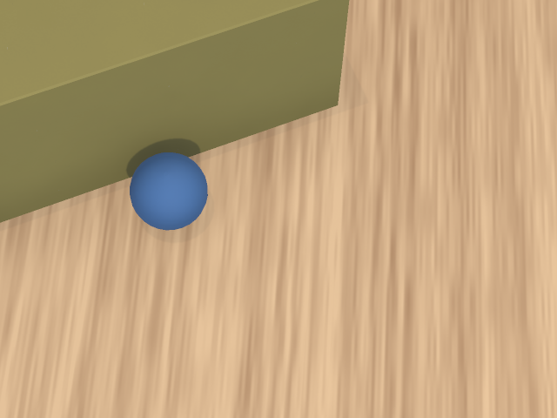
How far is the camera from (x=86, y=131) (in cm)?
52.1

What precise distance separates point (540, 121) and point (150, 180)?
19.0cm

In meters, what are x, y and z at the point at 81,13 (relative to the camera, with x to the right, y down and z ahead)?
(-0.079, -0.078, 0.496)

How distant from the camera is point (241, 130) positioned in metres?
0.574

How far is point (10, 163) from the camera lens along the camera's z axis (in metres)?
0.520

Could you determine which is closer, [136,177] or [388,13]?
[136,177]

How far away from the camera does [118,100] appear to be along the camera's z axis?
50.9cm

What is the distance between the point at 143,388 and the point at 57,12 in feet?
0.535

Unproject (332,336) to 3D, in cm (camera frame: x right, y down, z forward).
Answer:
(2.4, 5.6, 54.3)

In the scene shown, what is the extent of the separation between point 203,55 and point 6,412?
0.570 ft

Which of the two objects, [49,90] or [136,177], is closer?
[49,90]

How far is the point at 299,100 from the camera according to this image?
1.873 feet

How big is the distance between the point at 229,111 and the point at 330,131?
5.6cm

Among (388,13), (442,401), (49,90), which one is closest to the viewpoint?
(49,90)

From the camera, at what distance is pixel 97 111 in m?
0.510

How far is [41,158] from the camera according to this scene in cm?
52.6

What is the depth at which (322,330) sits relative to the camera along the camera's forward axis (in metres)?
0.544

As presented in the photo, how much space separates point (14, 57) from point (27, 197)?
0.278 feet

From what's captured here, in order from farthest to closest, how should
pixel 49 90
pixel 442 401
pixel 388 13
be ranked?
pixel 388 13 > pixel 442 401 > pixel 49 90

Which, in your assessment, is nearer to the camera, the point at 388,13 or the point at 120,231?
the point at 120,231

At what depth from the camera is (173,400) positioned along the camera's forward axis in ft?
1.739

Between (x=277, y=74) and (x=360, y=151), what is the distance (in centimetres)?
6.4

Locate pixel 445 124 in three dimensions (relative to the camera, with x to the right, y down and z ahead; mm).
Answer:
(79, -40, 587)
